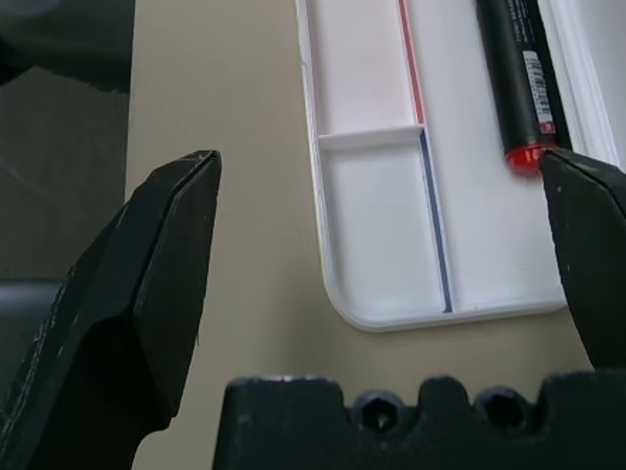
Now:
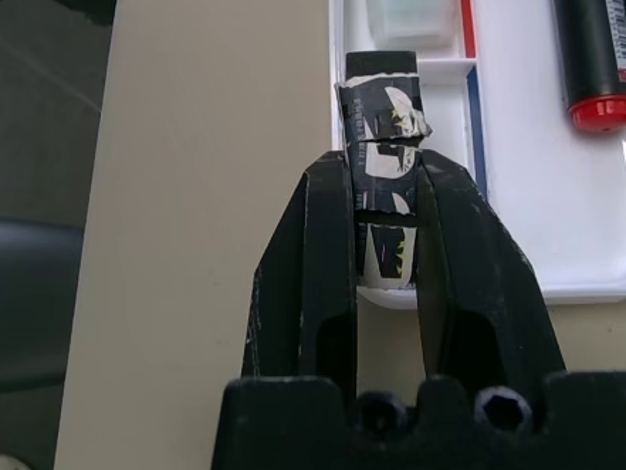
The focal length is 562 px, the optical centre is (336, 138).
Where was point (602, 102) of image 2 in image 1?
[529, 151]
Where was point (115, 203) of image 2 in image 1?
hidden
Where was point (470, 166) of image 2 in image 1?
[429, 211]
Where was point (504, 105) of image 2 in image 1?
[453, 158]
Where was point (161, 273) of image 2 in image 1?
hidden
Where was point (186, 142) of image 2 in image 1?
hidden
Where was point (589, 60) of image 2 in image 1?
[516, 118]
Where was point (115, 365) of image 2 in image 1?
hidden
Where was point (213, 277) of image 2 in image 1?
[229, 320]
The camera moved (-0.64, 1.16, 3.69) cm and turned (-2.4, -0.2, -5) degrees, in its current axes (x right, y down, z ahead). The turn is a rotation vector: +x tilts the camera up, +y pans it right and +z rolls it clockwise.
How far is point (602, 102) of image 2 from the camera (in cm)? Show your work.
Match in image 1: (529, 151)
Lens distortion: small
With the camera's turn undone = (529, 151) rotated by (2.4, 0.2, 5) degrees = (530, 144)
Shift in x = 530 - 602 = -72 px
Pixels from centre = 530 - 336 = 194 px
Depth = (focal length · move right - pixels from centre · move ahead) / shift = (562 · (-0.64) - 194 · 3.69) / (-72) = (-359.68 - 715.86) / (-72) = -1075.54 / (-72) = 14.9 cm
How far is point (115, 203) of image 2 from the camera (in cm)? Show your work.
Match in image 1: hidden, so can't triangulate
Depth by eye ≈ 15.4 cm
